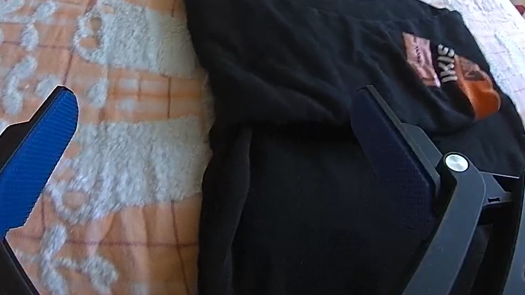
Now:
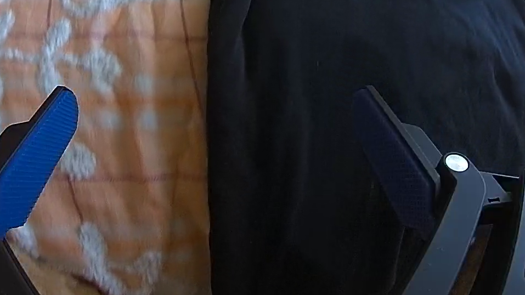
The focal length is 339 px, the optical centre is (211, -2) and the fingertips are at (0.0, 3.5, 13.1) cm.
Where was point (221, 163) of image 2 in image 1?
out of view
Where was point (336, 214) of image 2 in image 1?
out of view
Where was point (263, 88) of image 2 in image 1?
[248, 293]
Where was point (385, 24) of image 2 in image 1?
[372, 205]
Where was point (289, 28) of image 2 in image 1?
[277, 234]
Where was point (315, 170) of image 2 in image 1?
out of view
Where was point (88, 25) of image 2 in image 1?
[82, 232]
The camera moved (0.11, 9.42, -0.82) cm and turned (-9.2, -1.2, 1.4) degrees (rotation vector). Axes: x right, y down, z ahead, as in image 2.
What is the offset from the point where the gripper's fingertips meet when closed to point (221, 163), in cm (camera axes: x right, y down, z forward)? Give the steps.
Match in image 1: out of view, so can't triangulate
Depth by eye: about 13.9 cm
Right of the camera: about 0.4 cm
Down from the camera: about 7.4 cm
From the fingertips = (right, down, depth) - fingertips = (0.4, 7.4, 13.9) - (0.0, 3.5, 13.1) = (0.4, 3.9, 0.8) cm
Between the fingers? no
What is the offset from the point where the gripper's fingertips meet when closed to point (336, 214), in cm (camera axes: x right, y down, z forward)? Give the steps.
Match in image 1: out of view, so can't triangulate
Depth by eye: about 13.8 cm
Right of the camera: about 6.3 cm
Down from the camera: about 11.0 cm
From the fingertips = (right, down, depth) - fingertips = (6.3, 11.0, 13.8) - (0.0, 3.5, 13.1) = (6.3, 7.5, 0.7) cm
Between the fingers? no
